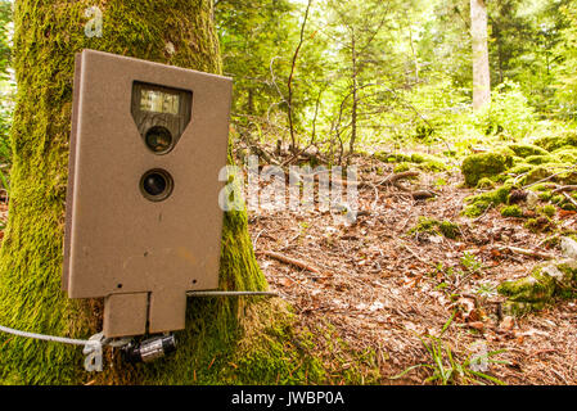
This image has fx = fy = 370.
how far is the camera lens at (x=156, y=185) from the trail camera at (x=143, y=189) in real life 1.4 centimeters
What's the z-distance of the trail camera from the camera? 38.0 centimeters
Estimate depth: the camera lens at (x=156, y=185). 38.9 centimeters
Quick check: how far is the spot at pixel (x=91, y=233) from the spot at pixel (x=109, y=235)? 1.6 centimeters
